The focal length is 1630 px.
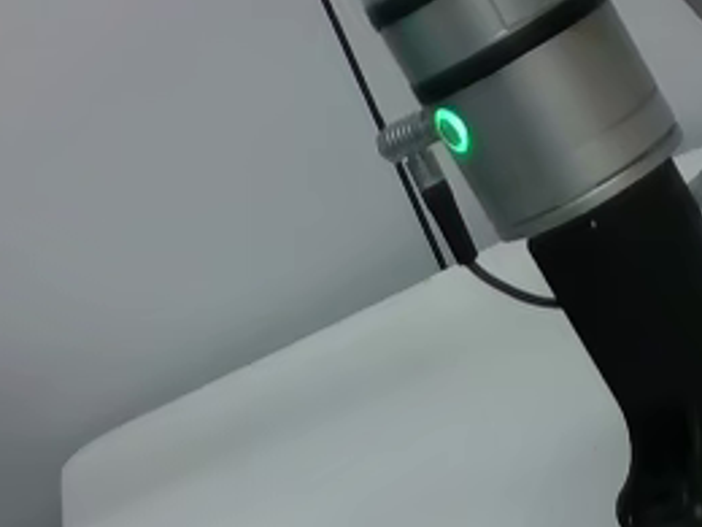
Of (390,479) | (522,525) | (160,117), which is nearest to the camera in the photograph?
(522,525)

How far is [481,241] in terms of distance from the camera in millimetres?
951

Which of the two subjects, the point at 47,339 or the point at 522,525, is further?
the point at 47,339

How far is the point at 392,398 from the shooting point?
0.792 meters

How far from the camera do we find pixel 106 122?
89.6 centimetres

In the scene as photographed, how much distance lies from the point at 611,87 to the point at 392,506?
0.313 metres

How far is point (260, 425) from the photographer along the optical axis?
0.831 meters

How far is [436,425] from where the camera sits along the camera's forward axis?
742 mm

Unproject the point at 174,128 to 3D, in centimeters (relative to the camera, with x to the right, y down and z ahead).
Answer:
(-9.6, -7.3, 90.6)

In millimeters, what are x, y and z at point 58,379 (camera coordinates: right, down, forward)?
(-161, 65, 920)

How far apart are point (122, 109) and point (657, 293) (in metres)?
0.521

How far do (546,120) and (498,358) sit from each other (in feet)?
1.246

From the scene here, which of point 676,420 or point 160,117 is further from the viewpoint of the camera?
point 160,117

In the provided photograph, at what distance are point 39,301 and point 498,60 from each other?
0.543 meters

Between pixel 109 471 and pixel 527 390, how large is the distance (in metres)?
0.244

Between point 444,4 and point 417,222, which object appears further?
point 417,222

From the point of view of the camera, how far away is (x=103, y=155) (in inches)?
35.39

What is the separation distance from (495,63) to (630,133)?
4.0 cm

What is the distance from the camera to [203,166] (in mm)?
915

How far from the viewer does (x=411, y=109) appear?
94.0cm

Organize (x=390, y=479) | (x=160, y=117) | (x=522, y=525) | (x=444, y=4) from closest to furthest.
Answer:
(x=444, y=4)
(x=522, y=525)
(x=390, y=479)
(x=160, y=117)

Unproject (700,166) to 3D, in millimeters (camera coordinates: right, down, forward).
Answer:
(198, -55, 916)

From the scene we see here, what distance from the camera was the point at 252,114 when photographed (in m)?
0.916
